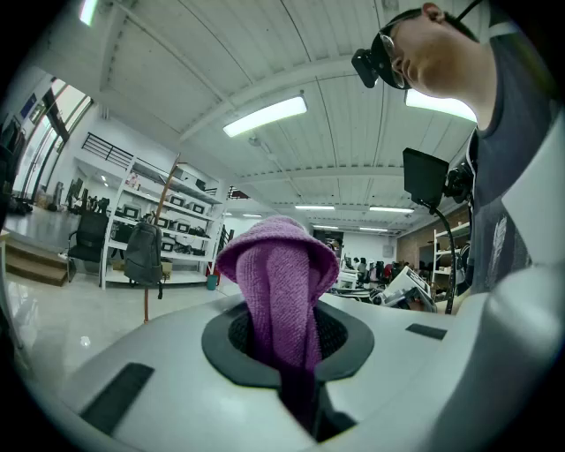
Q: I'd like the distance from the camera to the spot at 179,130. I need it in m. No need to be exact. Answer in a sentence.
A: The spot at 179,130 lies at roughly 1.9 meters from the camera.
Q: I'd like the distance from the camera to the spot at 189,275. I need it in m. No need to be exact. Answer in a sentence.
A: The spot at 189,275 lies at roughly 2.4 meters from the camera.
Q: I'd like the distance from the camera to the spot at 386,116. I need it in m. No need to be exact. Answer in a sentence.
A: The spot at 386,116 lies at roughly 1.2 meters from the camera.
